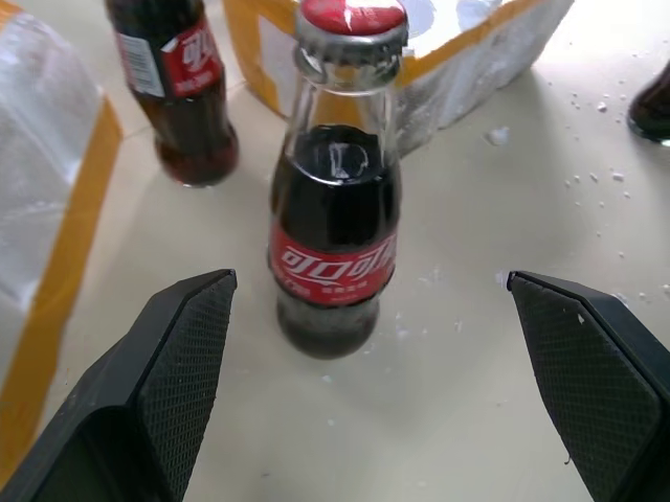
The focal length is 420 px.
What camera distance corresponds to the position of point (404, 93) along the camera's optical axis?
24.7cm

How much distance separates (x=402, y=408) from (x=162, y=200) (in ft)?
0.665

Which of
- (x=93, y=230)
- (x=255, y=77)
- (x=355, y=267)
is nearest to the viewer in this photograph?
(x=355, y=267)

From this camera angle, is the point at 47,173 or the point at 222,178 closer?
the point at 47,173

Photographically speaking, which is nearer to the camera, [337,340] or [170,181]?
[337,340]

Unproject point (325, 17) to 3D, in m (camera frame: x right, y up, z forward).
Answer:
(-0.002, 0.060, 0.104)

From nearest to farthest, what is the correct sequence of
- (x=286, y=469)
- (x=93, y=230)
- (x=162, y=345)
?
1. (x=162, y=345)
2. (x=286, y=469)
3. (x=93, y=230)

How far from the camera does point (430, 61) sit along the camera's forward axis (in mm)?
240

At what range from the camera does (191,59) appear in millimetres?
216

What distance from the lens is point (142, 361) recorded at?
0.063 m

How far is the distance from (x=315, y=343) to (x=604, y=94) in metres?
0.351

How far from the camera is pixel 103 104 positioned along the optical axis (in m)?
0.283

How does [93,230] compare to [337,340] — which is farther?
[93,230]

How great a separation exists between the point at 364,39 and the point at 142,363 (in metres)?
0.090

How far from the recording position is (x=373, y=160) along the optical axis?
0.451 ft

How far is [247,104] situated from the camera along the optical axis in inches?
13.13

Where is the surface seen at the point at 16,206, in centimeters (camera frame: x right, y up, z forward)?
(-16.0, 2.3, 20.5)

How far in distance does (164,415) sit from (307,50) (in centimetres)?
9.4

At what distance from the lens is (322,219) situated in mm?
142

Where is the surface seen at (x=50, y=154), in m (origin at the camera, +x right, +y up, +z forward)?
(-0.159, 0.055, 0.230)

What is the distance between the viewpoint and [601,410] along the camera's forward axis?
0.069 m

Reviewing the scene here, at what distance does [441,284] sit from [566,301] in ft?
0.579

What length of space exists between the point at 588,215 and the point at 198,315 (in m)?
0.300
